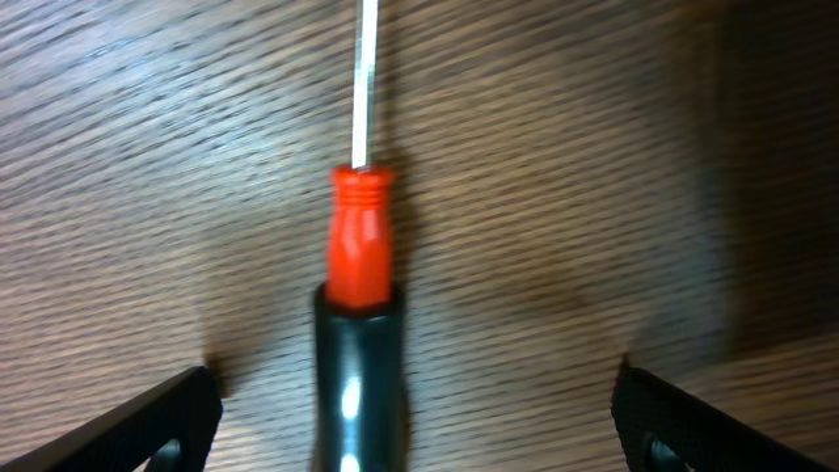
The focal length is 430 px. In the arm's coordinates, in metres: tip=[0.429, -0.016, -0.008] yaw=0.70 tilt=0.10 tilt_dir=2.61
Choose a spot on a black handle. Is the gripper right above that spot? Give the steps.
Black handle: at (357, 336)
Going straight down, the gripper lands at: (416, 377)
Gap right in the image ≈ -0.010 m
Gap up in the image ≈ 0.022 m
Image right, in the arm's axes = (cos(yaw), sin(yaw)) = (cos(0.70), sin(0.70)) = (0.765, 0.644)
Image up, in the arm's axes = (-sin(yaw), cos(yaw)) = (-0.644, 0.765)
Move = gap right × image right + gap up × image up = -0.010 × (0.765, 0.644) + 0.022 × (-0.644, 0.765) = (-0.022, 0.010) m
Goal = tip + move = (0.429, -0.016) + (-0.022, 0.010) = (0.407, -0.006) m
Distance to move = √((-0.022)² + 0.010²) = 0.024 m
Lined up (within 0.02 m)? 0.024 ≥ 0.02, so no
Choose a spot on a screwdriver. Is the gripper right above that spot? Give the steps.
Screwdriver: at (359, 300)
Going straight down, the gripper lands at: (416, 377)
Gap right in the image ≈ -0.009 m
Gap up in the image ≈ 0.028 m
Image right, in the arm's axes = (cos(yaw), sin(yaw)) = (cos(0.70), sin(0.70)) = (0.765, 0.644)
Image up, in the arm's axes = (-sin(yaw), cos(yaw)) = (-0.644, 0.765)
Move = gap right × image right + gap up × image up = -0.009 × (0.765, 0.644) + 0.028 × (-0.644, 0.765) = (-0.025, 0.016) m
Goal = tip + move = (0.429, -0.016) + (-0.025, 0.016) = (0.404, 0.000) m
Distance to move = √((-0.025)² + 0.016²) = 0.030 m
Lined up (within 0.02 m)? 0.030 ≥ 0.02, so no
